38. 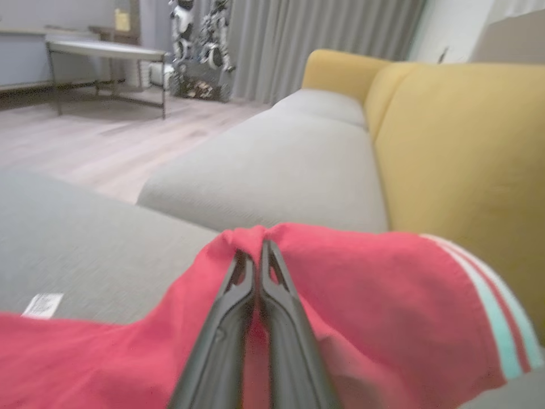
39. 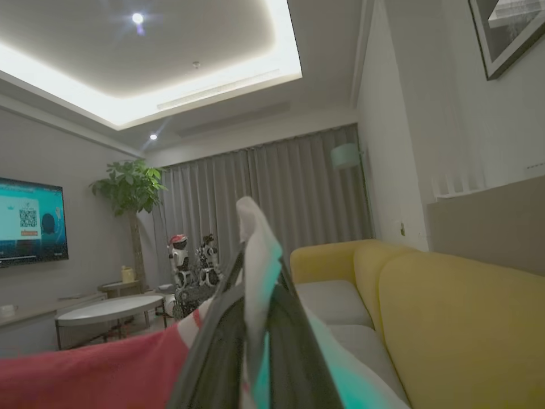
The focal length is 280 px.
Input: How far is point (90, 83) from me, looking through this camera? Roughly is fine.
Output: 2.7 metres.
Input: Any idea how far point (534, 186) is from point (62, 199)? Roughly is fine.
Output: 3.3 metres.
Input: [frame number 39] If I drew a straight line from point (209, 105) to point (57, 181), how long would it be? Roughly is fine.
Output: 1.8 metres.
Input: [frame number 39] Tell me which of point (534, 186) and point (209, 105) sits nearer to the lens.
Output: Point (534, 186).
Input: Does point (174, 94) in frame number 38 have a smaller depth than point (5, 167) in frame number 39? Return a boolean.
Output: False
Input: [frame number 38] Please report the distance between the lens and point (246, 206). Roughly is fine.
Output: 0.6 metres.
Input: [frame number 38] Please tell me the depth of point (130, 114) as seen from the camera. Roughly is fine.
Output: 2.2 metres.
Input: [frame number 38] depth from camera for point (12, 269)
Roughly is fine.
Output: 0.3 metres.
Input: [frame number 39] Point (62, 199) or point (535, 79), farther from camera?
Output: Point (62, 199).
